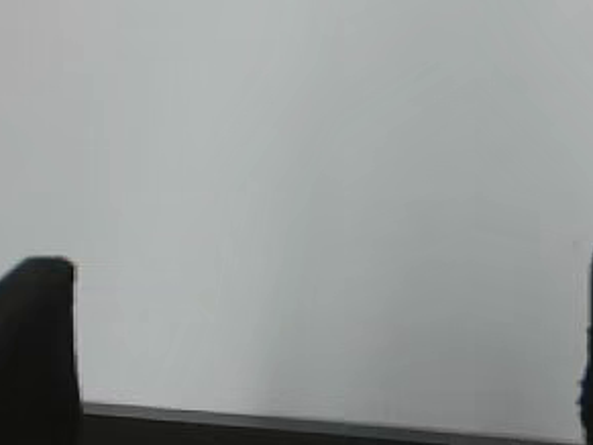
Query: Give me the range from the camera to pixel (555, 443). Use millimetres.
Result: It's roughly 331 millimetres from the lens.
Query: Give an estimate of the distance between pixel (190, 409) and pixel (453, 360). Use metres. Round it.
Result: I'd say 0.09 metres.
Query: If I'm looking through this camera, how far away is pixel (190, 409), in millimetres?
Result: I'd say 332 millimetres.
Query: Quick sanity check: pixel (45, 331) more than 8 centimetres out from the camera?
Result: yes
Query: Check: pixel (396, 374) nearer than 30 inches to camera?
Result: yes
